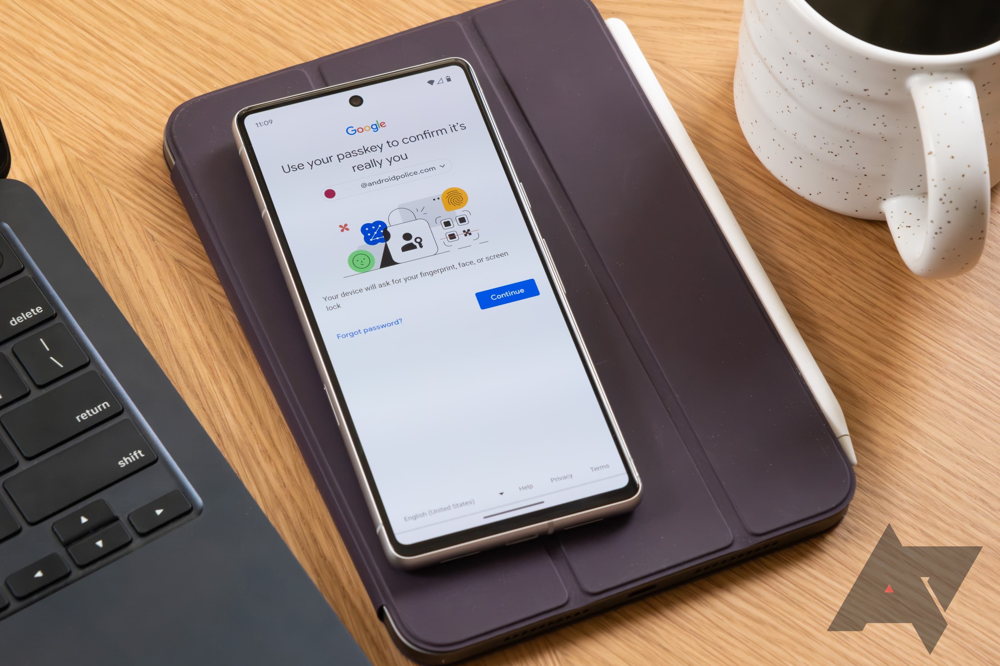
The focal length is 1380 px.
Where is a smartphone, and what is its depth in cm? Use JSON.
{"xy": [435, 313], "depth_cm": 40.6}
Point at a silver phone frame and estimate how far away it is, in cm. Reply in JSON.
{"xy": [325, 375], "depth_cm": 39.6}
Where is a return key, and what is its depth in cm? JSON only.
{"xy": [61, 414], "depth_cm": 37.9}
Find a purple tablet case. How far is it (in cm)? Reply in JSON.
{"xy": [624, 306], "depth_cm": 41.9}
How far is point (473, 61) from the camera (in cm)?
44.9
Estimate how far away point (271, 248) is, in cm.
41.7
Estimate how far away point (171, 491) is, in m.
0.378
